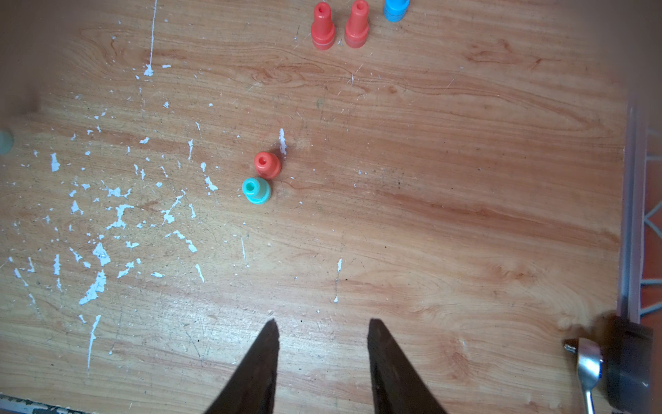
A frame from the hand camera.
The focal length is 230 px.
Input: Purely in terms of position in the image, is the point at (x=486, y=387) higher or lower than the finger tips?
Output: lower
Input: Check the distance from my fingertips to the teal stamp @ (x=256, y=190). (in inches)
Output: 6.0 inches
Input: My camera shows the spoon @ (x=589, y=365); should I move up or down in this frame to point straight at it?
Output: down
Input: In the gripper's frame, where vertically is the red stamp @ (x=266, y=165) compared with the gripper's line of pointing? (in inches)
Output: up 0.7 inches
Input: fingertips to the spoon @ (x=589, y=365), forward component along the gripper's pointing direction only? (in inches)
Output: 2.8 inches
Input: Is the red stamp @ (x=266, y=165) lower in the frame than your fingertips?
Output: no
